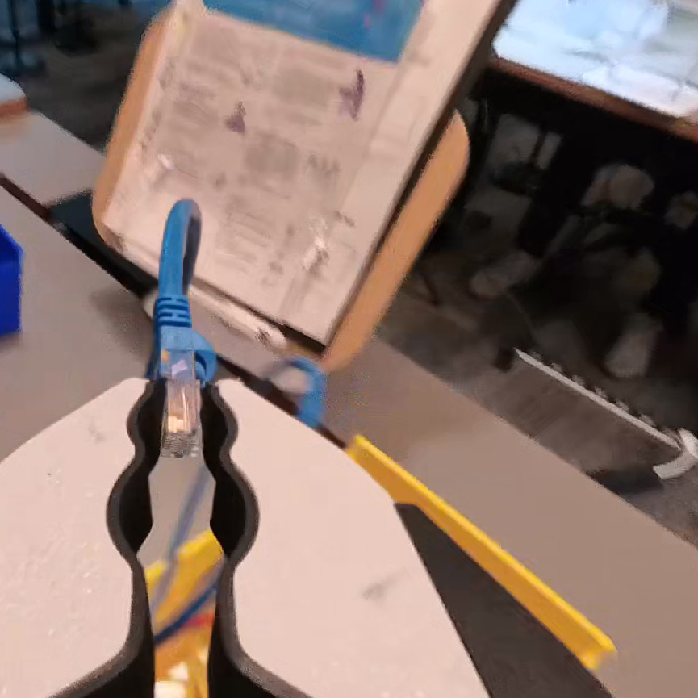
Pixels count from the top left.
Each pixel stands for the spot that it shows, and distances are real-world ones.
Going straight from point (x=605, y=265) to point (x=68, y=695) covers 258.6 centimeters.
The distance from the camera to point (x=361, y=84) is 56.9 centimeters.
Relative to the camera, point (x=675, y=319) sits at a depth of 218.9 centimeters.
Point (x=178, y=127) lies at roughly 63.4 centimeters from the camera.
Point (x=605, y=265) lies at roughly 249.4 centimeters from the camera.
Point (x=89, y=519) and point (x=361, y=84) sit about 54.0 centimeters from each other.
